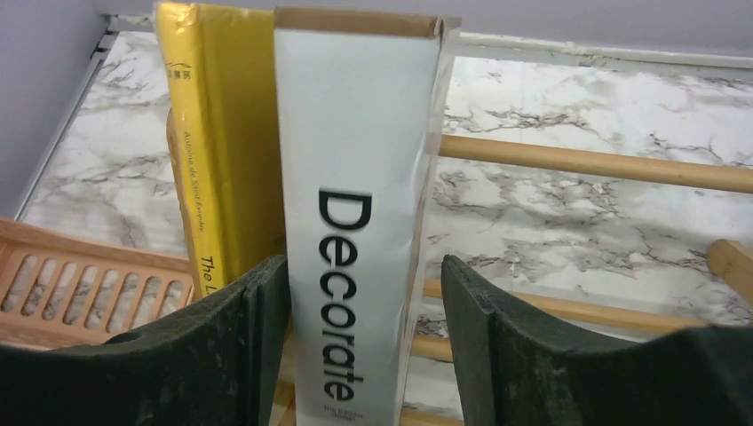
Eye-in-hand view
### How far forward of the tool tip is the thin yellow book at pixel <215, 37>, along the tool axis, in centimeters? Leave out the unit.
3.5

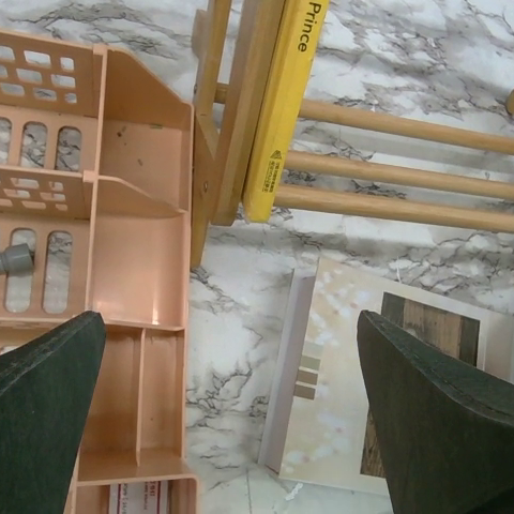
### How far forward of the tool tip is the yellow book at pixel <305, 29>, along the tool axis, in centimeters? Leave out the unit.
11.4

